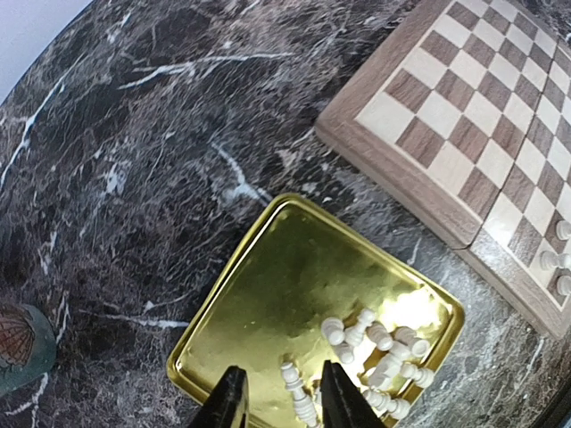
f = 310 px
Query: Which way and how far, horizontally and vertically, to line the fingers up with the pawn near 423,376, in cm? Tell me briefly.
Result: Just 10.4cm to the right and 9.7cm down.
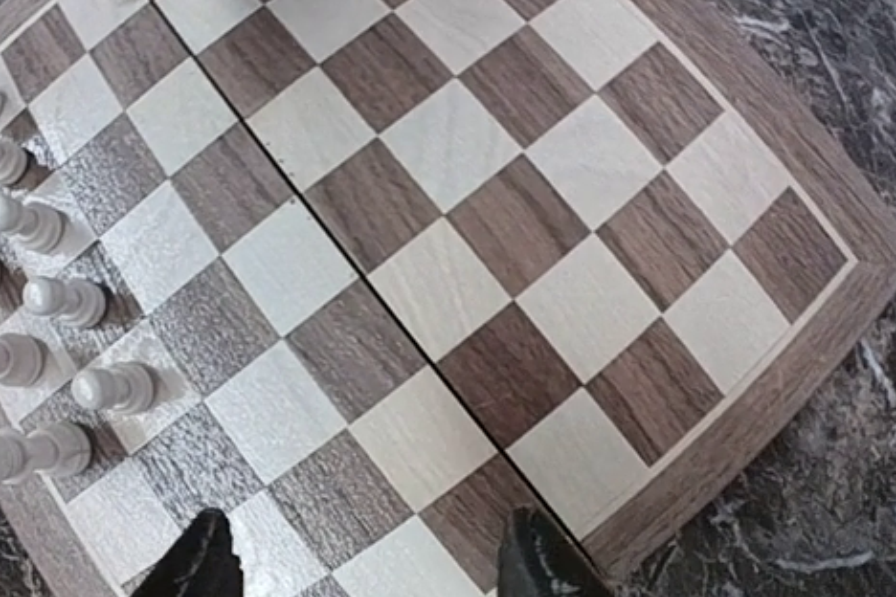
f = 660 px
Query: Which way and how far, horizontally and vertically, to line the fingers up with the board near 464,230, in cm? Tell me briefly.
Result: Just 2.6cm to the right and 0.3cm up.
